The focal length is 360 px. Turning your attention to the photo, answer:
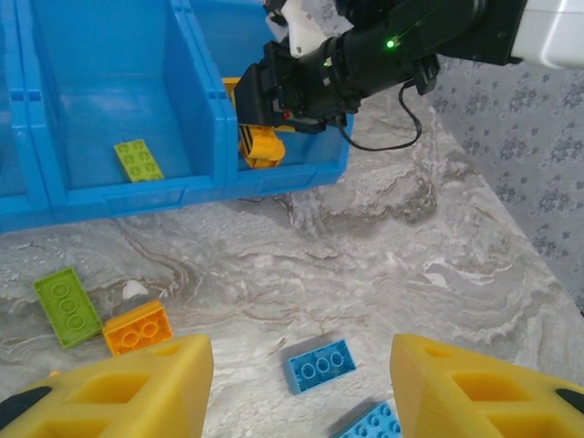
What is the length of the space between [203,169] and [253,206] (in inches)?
3.08

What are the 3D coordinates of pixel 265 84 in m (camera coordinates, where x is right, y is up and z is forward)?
(-0.028, 0.122, 0.321)

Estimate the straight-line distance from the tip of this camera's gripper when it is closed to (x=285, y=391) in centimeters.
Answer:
27.2

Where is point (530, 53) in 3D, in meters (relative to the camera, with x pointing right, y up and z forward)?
(0.133, 0.094, 0.201)

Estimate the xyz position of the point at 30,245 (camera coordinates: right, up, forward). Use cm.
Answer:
(-24.2, -2.3, 32.3)

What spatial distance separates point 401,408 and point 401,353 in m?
0.014

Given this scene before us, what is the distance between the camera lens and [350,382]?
35.9 centimetres

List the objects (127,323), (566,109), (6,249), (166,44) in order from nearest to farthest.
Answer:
1. (127,323)
2. (6,249)
3. (166,44)
4. (566,109)

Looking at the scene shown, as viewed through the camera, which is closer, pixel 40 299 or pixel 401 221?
pixel 40 299

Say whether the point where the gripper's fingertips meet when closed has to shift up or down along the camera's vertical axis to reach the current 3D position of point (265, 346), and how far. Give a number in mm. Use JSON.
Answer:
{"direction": "down", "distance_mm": 88}

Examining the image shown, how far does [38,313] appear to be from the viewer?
29.8 centimetres

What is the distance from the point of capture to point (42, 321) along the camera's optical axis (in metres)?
0.296

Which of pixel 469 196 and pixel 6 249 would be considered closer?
pixel 6 249

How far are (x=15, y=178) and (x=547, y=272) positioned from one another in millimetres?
708

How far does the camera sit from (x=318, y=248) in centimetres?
42.9

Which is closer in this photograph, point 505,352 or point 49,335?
point 49,335

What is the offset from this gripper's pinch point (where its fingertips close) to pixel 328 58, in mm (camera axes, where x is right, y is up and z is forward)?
(25, 167, 200)

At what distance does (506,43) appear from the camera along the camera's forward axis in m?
0.205

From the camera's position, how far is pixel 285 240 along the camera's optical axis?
41.9 centimetres

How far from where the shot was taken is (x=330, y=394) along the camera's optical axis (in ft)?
1.136

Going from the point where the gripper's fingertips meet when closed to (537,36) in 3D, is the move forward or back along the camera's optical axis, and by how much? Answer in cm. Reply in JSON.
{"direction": "forward", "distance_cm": 10.3}

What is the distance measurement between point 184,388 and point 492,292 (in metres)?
0.515

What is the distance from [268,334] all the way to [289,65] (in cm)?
25.7

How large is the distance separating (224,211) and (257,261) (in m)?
0.071

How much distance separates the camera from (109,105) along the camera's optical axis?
1.402ft

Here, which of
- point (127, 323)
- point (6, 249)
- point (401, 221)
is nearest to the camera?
point (127, 323)

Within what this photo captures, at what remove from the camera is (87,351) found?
29.6 cm
